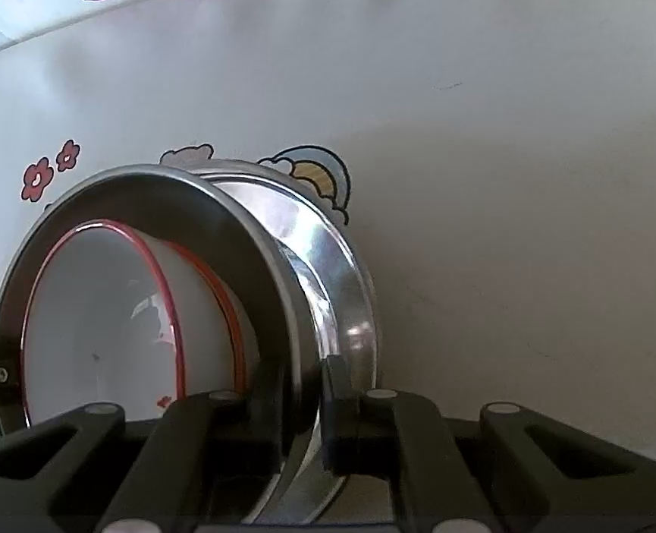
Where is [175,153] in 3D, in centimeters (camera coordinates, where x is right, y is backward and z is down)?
(-8.3, -29.3, -6.1)

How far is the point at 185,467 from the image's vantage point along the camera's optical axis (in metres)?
0.071

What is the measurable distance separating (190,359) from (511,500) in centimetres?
7.5

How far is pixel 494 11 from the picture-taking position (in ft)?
0.778

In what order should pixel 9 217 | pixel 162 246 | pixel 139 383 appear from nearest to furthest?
pixel 162 246 → pixel 139 383 → pixel 9 217

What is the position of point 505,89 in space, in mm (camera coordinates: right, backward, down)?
(79, -228, -76)

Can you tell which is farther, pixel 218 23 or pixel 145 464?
pixel 218 23

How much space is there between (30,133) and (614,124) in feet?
1.203

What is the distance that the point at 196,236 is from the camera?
148mm

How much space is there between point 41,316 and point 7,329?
0.021 m

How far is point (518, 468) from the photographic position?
0.072 metres

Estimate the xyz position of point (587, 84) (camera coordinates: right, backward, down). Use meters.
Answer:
(0.112, -0.212, -0.076)

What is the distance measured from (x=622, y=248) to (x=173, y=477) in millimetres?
187

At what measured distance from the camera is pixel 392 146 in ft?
0.799

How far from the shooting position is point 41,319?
6.29 inches

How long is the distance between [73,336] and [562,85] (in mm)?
213

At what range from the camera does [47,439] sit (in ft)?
0.252

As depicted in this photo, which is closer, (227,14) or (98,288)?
(98,288)

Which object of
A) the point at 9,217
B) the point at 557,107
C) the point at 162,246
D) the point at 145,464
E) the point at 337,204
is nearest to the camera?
the point at 145,464

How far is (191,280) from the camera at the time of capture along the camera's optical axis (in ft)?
0.424

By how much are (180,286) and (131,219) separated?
4.6 cm

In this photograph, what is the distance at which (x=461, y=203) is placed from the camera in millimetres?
225

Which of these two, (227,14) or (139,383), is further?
(227,14)
